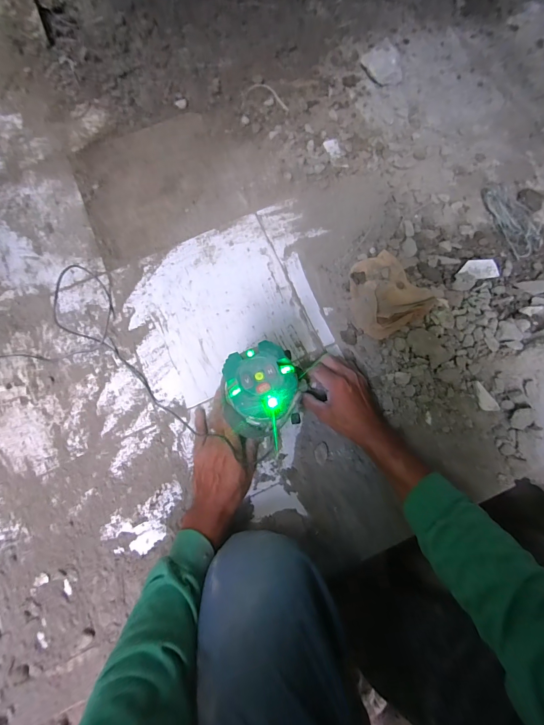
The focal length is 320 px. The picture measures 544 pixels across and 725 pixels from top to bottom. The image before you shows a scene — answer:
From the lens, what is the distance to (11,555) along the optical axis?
527 millimetres

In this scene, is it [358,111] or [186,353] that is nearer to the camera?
[186,353]

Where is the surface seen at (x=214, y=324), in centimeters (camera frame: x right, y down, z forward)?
(-10.4, -7.0, 57.3)

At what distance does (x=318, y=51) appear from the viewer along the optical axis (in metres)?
0.722

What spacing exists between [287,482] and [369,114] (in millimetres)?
785

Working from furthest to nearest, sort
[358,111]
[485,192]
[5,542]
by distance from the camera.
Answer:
[358,111]
[485,192]
[5,542]

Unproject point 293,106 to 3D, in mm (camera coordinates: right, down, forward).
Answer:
(49, -581, 684)

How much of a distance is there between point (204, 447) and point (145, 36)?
3.278ft

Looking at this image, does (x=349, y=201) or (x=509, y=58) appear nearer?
(x=349, y=201)

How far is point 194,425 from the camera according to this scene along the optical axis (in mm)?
536

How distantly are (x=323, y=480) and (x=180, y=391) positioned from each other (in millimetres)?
276

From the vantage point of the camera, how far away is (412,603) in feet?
1.813

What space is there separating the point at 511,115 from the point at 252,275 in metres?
0.692

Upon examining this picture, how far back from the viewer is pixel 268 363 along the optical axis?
353mm

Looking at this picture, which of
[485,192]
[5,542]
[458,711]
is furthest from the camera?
[485,192]

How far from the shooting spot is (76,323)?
588 mm

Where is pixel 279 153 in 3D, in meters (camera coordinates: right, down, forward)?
(0.017, -0.445, 0.649)

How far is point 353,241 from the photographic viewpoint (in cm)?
56.8

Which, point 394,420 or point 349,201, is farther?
point 349,201

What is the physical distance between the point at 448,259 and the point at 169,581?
2.114 feet

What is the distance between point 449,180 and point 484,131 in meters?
0.182

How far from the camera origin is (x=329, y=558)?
1.618ft

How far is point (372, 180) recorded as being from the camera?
605 mm
